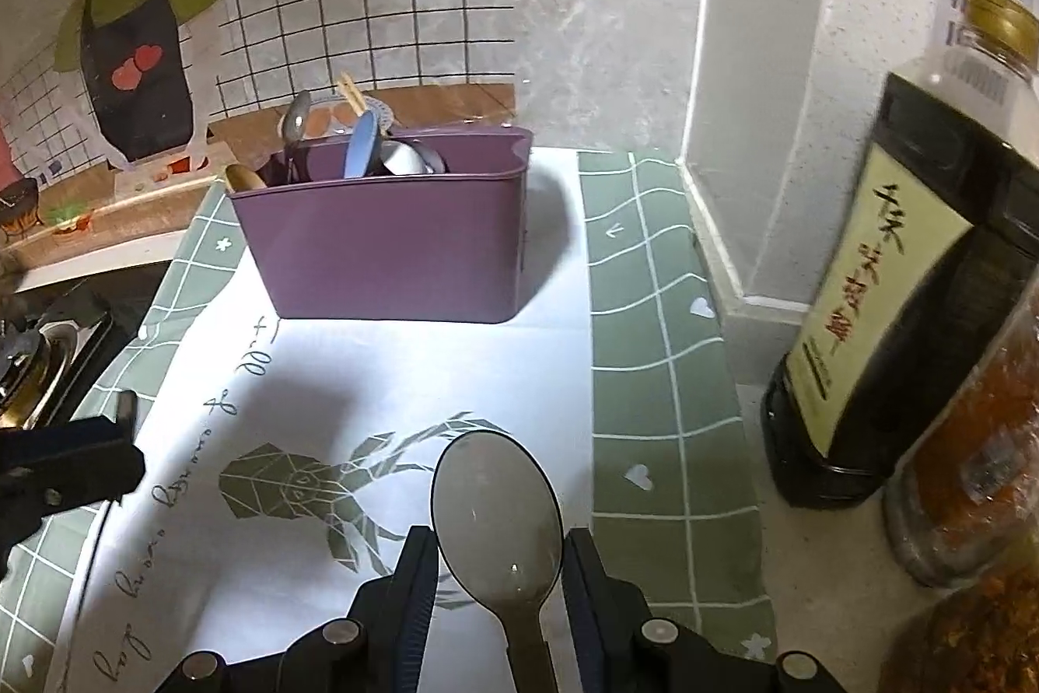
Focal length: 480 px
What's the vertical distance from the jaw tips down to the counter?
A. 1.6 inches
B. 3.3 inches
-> B.
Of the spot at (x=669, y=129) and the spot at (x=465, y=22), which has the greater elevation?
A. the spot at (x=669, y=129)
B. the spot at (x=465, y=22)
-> B.
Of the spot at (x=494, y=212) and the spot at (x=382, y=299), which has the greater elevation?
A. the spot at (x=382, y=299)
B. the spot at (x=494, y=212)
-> B.
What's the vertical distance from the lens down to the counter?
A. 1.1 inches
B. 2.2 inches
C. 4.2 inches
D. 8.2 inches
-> D.
